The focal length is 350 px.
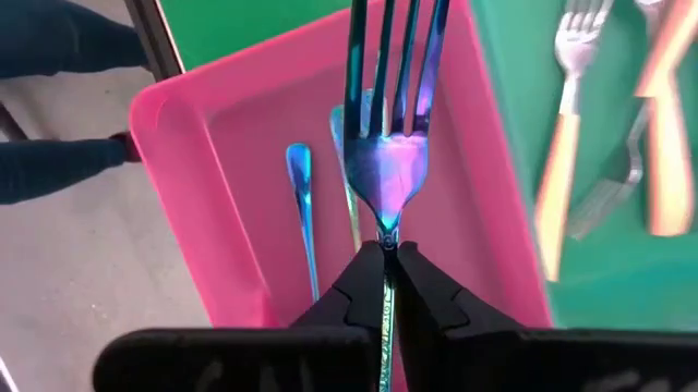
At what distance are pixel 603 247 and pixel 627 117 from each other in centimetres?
8.5

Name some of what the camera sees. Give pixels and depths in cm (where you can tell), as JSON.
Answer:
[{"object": "pink tray", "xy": [219, 163], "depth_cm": 25.6}, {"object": "iridescent fork", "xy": [392, 131]}]

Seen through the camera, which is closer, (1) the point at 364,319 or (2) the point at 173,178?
(1) the point at 364,319

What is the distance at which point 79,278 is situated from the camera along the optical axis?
3.863ft

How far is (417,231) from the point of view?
0.250m

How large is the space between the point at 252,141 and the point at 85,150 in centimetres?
87.9

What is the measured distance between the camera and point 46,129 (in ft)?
3.544

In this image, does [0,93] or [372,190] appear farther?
[0,93]

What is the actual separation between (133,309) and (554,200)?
133.6cm

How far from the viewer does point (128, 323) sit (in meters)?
1.192

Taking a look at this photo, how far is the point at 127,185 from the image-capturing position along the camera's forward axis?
43.33 inches

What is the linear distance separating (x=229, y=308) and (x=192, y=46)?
181 mm

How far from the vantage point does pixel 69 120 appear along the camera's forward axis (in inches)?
42.19

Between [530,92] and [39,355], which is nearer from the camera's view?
[530,92]

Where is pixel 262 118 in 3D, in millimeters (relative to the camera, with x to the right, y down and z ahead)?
(-62, -56, 248)

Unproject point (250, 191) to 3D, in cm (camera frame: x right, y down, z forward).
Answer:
(-7.3, -0.5, 25.7)

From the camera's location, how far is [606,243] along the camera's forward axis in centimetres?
23.3

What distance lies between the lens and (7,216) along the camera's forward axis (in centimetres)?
116.3
